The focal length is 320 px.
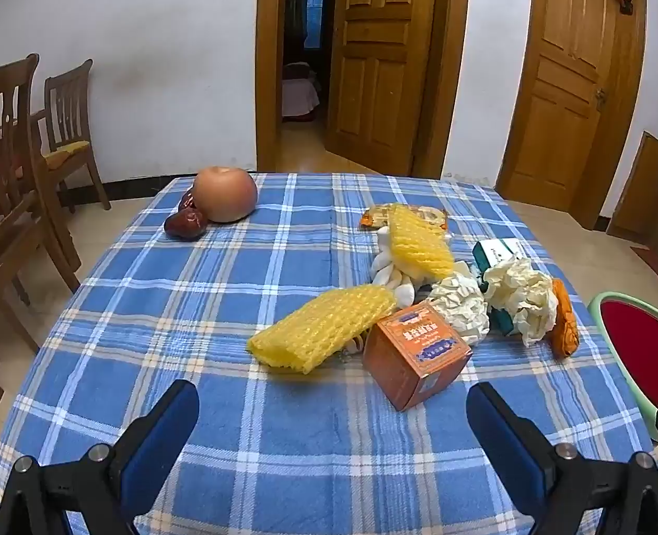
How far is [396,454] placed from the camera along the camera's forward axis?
16.3 centimetres

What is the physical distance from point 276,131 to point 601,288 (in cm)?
187.4

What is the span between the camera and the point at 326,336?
0.172 m

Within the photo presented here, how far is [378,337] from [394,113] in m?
1.886

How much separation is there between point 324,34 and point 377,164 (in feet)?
7.869

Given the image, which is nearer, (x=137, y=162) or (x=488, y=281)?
(x=488, y=281)

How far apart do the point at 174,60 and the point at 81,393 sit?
164.9cm

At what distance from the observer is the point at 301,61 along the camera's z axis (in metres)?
3.283

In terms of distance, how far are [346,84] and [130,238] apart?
6.759 feet

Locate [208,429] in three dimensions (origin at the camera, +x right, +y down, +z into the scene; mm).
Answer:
(-75, 98, 170)

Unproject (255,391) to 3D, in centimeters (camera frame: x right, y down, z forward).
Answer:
(-4.9, 8.1, 19.6)

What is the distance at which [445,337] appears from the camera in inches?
7.20

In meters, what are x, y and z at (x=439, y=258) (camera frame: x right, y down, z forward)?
(0.081, -0.007, 0.228)

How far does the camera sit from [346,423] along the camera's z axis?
0.591ft

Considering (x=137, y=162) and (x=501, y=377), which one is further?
(x=137, y=162)

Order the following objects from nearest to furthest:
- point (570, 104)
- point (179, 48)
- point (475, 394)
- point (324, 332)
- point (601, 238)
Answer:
point (475, 394) → point (324, 332) → point (179, 48) → point (570, 104) → point (601, 238)

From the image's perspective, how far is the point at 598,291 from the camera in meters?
1.193

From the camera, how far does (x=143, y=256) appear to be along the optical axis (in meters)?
0.308

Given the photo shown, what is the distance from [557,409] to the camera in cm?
18.0

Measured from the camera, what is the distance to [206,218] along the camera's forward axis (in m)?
0.334

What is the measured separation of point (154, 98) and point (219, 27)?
49.4 cm

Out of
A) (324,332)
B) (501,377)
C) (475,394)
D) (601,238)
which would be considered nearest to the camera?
(475,394)

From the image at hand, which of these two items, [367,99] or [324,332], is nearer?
[324,332]
